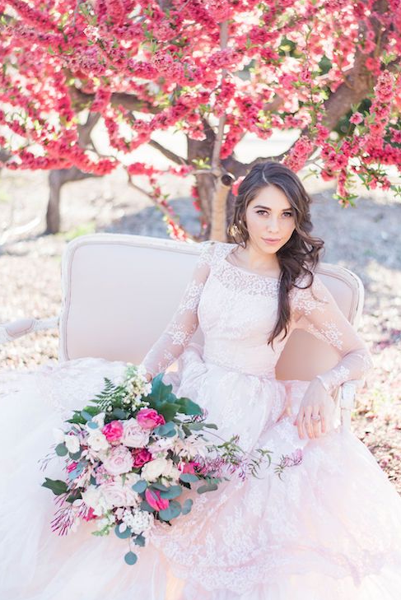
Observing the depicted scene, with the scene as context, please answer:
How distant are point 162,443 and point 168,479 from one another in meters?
0.16

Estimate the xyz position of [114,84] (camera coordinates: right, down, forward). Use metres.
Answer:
(-0.49, -1.22, 4.28)

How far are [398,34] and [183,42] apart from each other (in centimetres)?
113

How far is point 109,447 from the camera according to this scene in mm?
2529

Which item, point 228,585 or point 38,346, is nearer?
point 228,585

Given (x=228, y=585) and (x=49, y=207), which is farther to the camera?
(x=49, y=207)

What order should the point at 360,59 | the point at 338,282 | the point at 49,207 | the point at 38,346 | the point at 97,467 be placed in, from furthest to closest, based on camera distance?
the point at 49,207, the point at 38,346, the point at 360,59, the point at 338,282, the point at 97,467

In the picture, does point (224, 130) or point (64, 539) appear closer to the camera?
point (64, 539)

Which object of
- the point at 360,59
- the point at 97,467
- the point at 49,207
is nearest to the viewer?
the point at 97,467

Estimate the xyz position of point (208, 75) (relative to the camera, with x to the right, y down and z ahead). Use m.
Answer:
(0.04, -1.13, 3.80)

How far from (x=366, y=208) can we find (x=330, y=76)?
828cm

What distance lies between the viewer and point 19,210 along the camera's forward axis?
12292 millimetres

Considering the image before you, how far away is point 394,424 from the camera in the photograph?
4867 mm

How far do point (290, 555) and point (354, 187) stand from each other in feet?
7.12

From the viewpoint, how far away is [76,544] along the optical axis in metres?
2.76

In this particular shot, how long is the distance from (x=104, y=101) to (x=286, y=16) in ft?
3.69

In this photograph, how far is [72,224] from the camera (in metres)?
11.2

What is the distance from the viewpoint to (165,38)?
12.7 ft

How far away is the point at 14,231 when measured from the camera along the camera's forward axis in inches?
434

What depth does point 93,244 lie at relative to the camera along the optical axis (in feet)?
12.9

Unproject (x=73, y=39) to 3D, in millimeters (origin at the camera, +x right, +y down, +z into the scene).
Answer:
(-666, -1366, 3993)

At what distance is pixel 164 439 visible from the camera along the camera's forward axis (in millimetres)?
2506

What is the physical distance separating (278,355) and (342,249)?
672 cm
